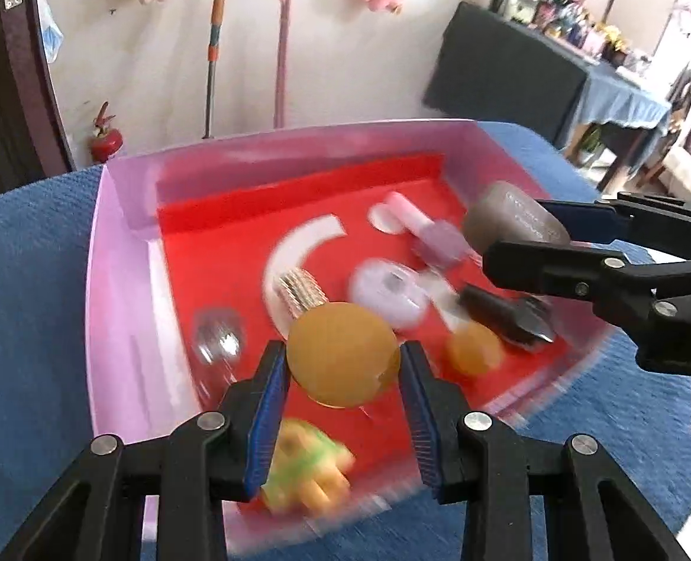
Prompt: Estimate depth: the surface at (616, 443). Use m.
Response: About 0.20 m

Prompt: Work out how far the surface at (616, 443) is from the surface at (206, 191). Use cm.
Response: About 37 cm

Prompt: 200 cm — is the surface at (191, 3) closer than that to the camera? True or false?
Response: True

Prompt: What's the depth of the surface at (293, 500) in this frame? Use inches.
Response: About 5 in

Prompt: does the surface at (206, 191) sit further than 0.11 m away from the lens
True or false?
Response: True

